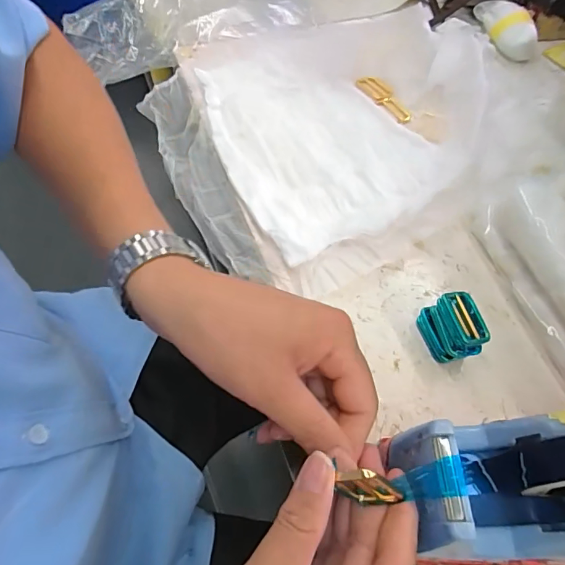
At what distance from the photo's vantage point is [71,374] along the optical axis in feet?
0.898

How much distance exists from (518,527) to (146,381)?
0.319 meters

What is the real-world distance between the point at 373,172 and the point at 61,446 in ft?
1.190

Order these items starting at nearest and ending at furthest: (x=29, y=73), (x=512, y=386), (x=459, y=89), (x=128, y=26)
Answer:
1. (x=29, y=73)
2. (x=512, y=386)
3. (x=459, y=89)
4. (x=128, y=26)

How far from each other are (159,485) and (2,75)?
320 mm

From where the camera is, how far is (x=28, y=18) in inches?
11.52

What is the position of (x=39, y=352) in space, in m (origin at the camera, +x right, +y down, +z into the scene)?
(-0.136, 0.039, 0.251)

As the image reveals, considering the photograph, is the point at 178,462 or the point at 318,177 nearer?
the point at 178,462

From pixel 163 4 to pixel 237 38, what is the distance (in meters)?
0.158

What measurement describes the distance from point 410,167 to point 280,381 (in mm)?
309

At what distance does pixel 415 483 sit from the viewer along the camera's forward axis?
0.230 meters

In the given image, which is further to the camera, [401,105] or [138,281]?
[401,105]

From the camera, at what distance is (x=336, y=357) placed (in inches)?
9.49

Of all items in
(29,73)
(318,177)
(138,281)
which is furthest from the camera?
(318,177)

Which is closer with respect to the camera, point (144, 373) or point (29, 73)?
point (29, 73)

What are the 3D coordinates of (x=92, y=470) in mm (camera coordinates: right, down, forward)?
(-115, 115, 275)

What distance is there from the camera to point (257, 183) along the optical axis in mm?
428

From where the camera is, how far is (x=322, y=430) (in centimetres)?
23.6

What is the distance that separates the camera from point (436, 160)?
1.452 ft

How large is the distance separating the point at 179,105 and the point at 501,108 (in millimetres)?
403

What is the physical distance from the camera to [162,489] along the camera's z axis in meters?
0.372

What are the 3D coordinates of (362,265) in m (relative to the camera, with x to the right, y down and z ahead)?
(0.071, -0.016, 0.381)

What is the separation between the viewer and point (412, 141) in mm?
475
